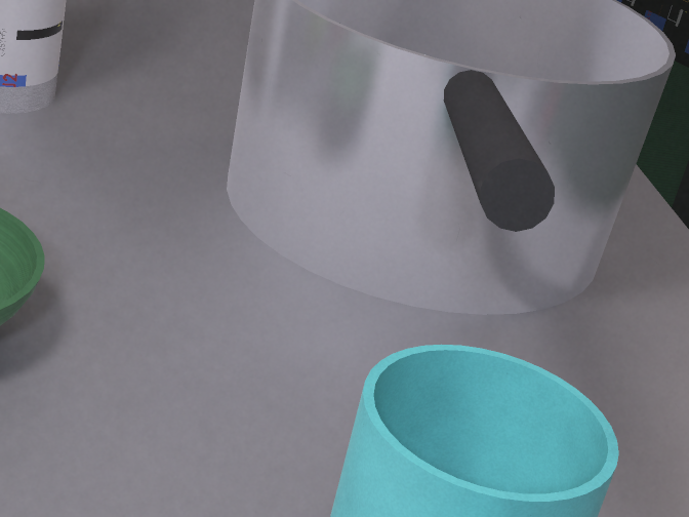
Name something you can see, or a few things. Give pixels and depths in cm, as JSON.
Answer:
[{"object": "pot", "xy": [395, 164], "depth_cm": 56.9}]

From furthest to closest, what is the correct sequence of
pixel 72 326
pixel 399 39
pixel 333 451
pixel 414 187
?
pixel 399 39
pixel 414 187
pixel 72 326
pixel 333 451

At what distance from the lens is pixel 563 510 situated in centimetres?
34.6

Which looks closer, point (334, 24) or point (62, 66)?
point (334, 24)

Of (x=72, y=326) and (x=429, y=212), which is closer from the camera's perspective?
(x=72, y=326)

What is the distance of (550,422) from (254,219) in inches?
10.19

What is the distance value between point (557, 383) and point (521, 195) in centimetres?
5.7

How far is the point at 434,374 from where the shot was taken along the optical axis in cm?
40.1

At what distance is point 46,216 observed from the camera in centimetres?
60.1

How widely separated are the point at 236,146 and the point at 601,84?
183mm

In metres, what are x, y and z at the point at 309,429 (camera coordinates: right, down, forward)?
(-0.013, 0.064, 0.499)

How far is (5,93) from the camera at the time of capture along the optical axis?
0.684 metres

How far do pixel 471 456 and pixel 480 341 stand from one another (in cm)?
17.0

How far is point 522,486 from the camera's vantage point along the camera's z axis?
412 mm

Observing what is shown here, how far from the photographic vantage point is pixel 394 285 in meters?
0.595

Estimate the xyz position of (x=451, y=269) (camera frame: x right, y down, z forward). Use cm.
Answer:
(4.7, 0.5, 59.0)

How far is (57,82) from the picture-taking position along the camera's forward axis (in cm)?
74.0

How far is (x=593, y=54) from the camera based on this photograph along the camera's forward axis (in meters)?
0.701
